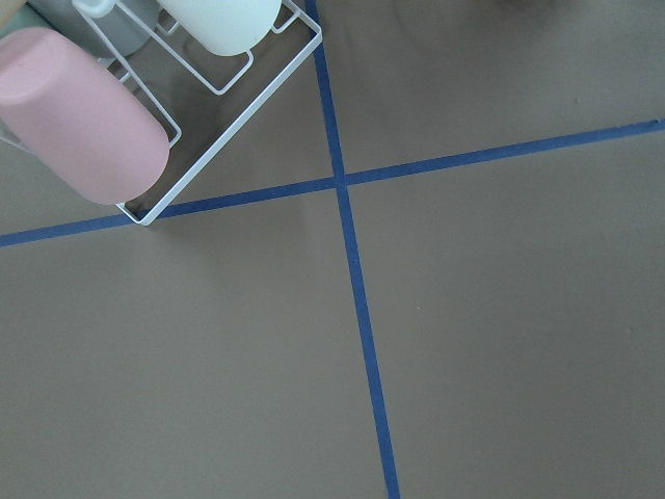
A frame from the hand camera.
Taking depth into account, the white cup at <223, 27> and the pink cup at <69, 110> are 4.4 in apart.
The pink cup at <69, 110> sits 11.0 in from the camera.
